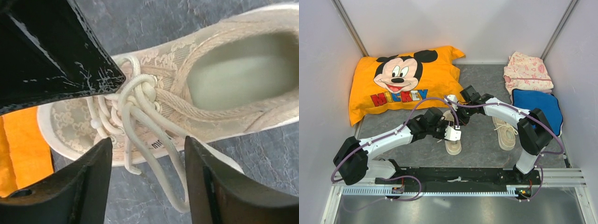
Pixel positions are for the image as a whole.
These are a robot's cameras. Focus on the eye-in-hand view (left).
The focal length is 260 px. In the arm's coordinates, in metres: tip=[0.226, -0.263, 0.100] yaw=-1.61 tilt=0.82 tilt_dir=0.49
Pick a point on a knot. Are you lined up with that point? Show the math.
Knot: pixel (142, 91)
Going straight down, the gripper lands at: (158, 137)
Gap right in the picture: about -0.007 m
Gap up in the picture: about 0.029 m
Picture right, in the arm's axes = (cos(yaw), sin(yaw)) = (cos(-1.61), sin(-1.61)) = (-0.039, -0.999)
Picture up, in the arm's axes = (-sin(yaw), cos(yaw)) = (0.999, -0.039)
Move = gap right * picture right + gap up * picture up = -0.007 * (-0.039, -0.999) + 0.029 * (0.999, -0.039) = (0.029, 0.006) m
Target = tip + move = (0.226, -0.263) + (0.029, 0.006) = (0.255, -0.257) m
Length of the move = sqrt(0.029^2 + 0.006^2) = 0.030 m
Lined up (within 0.02 m)? 0.030 >= 0.02, so no
